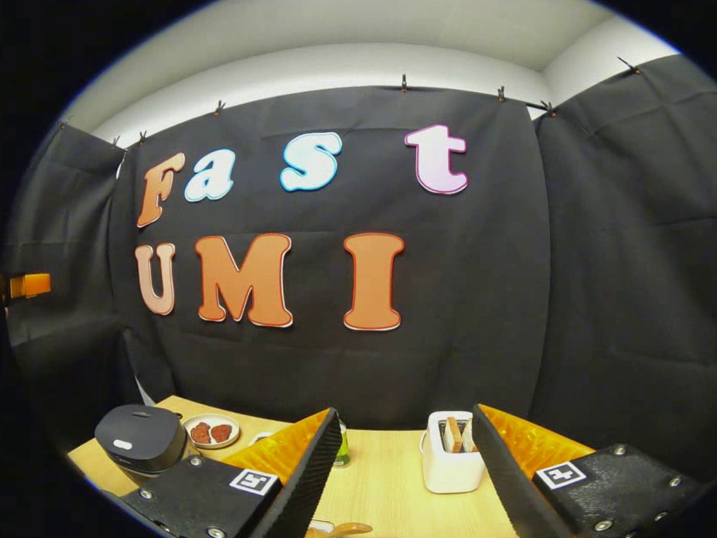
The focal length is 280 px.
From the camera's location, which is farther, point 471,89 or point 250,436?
point 471,89

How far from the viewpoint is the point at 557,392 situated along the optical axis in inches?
21.89

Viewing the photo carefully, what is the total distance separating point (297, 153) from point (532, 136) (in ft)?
2.615

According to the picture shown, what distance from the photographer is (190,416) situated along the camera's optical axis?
0.722m

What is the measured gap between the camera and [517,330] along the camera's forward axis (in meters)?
0.689

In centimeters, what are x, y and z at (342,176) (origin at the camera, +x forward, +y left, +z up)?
(77.7, 5.6, 31.7)

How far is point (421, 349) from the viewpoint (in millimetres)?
739

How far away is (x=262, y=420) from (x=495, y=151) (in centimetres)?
127.5

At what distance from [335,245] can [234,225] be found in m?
0.350

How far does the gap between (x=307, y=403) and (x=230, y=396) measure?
1.017 ft

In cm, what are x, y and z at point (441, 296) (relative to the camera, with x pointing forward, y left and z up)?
(73.4, -23.2, -8.6)

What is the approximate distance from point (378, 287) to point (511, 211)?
1.595 ft

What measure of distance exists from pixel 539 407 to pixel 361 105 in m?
1.277

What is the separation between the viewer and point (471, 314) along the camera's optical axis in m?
0.717

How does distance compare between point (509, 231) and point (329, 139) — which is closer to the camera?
point (509, 231)

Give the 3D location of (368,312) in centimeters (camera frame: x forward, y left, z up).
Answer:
(76.1, -2.8, -14.0)

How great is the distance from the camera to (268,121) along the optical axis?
0.809 metres

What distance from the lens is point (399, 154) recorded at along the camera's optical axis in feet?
2.481

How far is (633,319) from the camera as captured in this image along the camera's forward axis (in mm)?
367

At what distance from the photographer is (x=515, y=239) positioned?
0.704 metres
